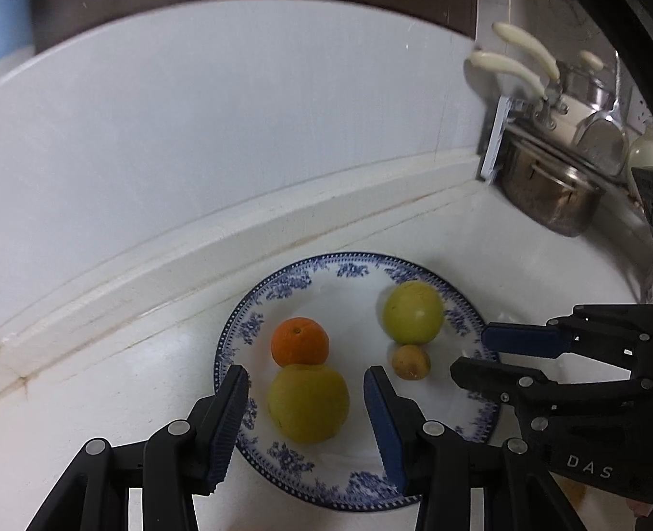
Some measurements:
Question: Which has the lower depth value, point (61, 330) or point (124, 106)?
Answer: point (124, 106)

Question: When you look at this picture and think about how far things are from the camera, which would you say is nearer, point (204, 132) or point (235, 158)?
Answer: point (204, 132)

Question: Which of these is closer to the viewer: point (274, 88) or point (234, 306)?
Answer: point (274, 88)

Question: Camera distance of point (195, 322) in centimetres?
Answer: roughly 23.3 cm

